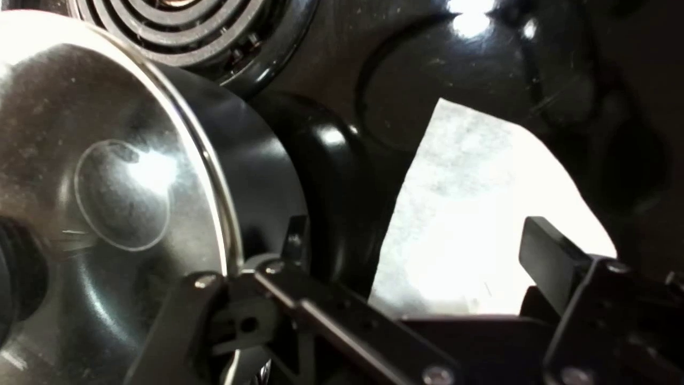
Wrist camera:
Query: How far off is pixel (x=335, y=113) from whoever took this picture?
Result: It's roughly 8.5 inches from the lens.
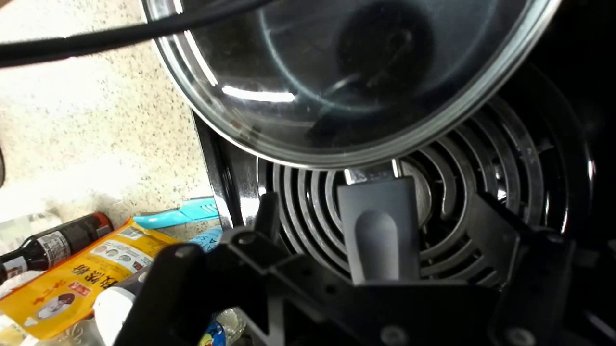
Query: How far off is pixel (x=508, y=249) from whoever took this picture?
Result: It's roughly 5.1 inches from the lens.
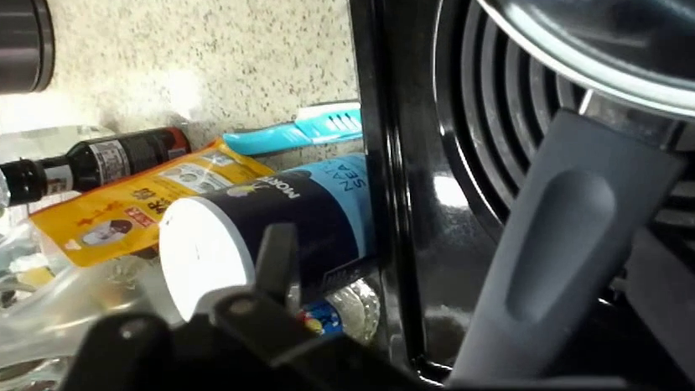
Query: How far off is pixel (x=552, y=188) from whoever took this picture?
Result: It's roughly 7.2 inches from the lens.
